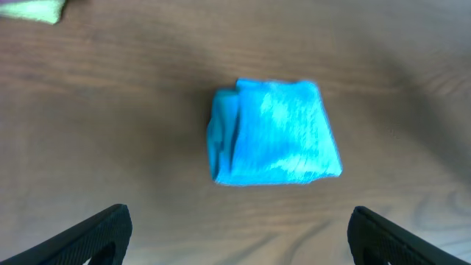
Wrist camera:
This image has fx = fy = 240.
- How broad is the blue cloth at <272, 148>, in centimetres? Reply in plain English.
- The width across the blue cloth at <272, 148> works out to 15.0 centimetres.
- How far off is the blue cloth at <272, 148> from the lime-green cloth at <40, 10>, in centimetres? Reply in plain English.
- The direct distance between the lime-green cloth at <40, 10> and the blue cloth at <272, 148> works out to 29.2 centimetres.
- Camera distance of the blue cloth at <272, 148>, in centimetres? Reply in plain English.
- The z-distance from the camera to the blue cloth at <272, 148> is 27.1 centimetres.
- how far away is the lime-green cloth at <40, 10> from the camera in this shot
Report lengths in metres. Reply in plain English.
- The lime-green cloth at <40, 10> has a depth from the camera of 0.253 metres.
